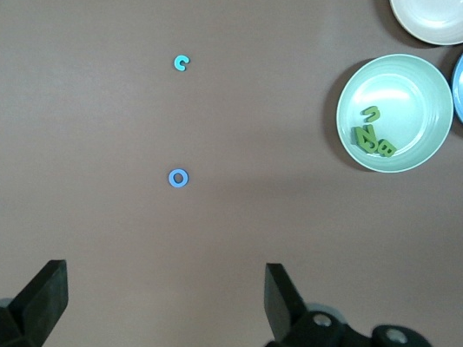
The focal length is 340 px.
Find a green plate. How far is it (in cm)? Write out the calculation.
Location: (409, 92)
Edges: (351, 156), (438, 70)
Apparent size = √((438 − 351)² + (156 − 70)²) = 122 px
Actual size ≈ 19.8 cm
Depth = focal length × actual size ÷ apparent size = 340 × 19.8 ÷ 122 = 55.2 cm
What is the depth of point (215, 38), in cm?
56.4
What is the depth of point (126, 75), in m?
0.569
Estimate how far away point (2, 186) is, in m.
0.589
